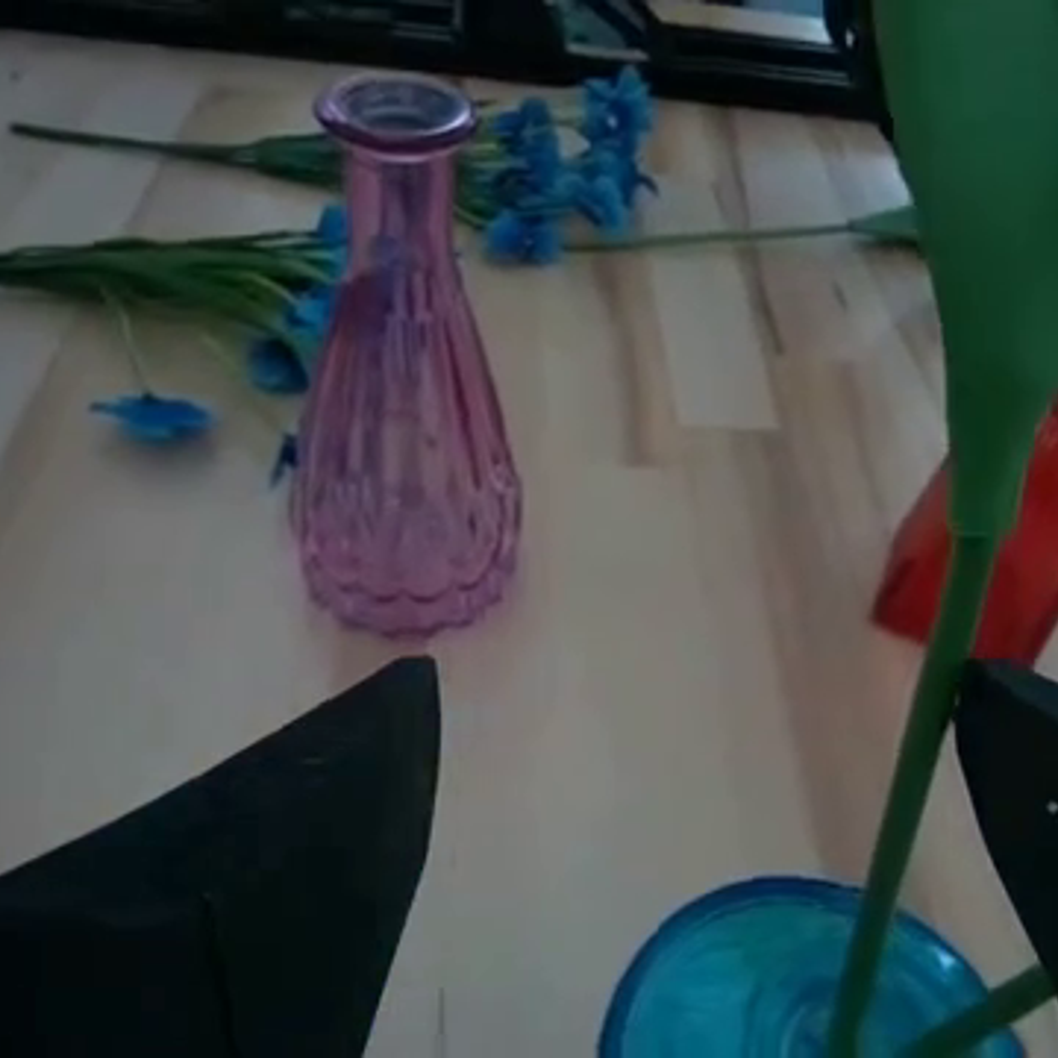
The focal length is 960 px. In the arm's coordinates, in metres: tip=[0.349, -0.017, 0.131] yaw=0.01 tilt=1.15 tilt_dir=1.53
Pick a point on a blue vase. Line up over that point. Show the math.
Blue vase: pixel (733, 980)
Spot straight below the gripper: (639, 929)
Offset right in the image: about 0.014 m
Offset up in the image: about -0.009 m
Image right, in the arm's axes = (cos(yaw), sin(yaw)) = (cos(0.01), sin(0.01)) = (1.000, 0.010)
Image up, in the arm's axes = (-sin(yaw), cos(yaw)) = (-0.010, 1.000)
Move = offset right * image right + offset up * image up = 0.014 * (1.000, 0.010) + (-0.009) * (-0.010, 1.000) = (0.014, -0.009) m
New position = tip + move = (0.349, -0.017) + (0.014, -0.009) = (0.363, -0.026) m
Distance to move = sqrt(0.014^2 + (-0.009)^2) = 0.017 m
Already lined up (within 0.02 m)? 0.017 < 0.02, so yes
